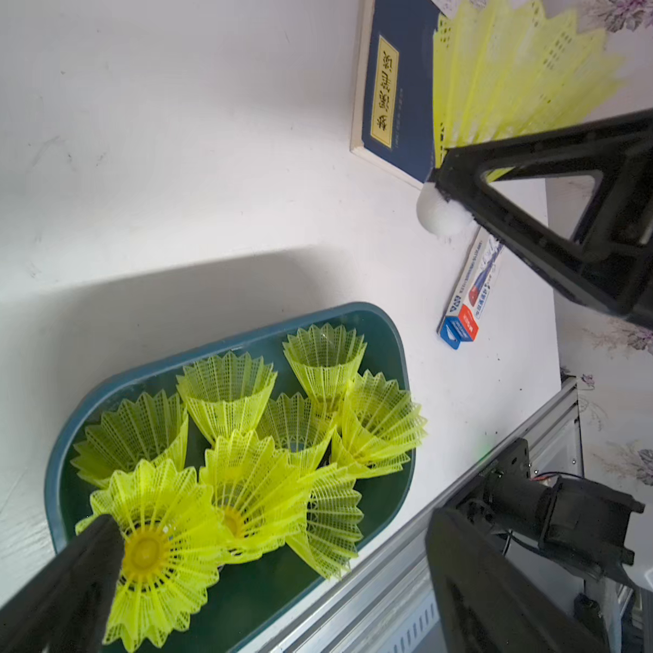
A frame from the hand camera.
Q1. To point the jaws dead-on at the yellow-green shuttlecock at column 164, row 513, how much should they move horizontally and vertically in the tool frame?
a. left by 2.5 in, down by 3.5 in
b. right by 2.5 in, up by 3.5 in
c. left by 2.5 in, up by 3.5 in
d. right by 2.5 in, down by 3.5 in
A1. a. left by 2.5 in, down by 3.5 in

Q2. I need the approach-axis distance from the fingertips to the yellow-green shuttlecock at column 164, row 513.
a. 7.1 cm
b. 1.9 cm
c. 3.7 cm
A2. a. 7.1 cm

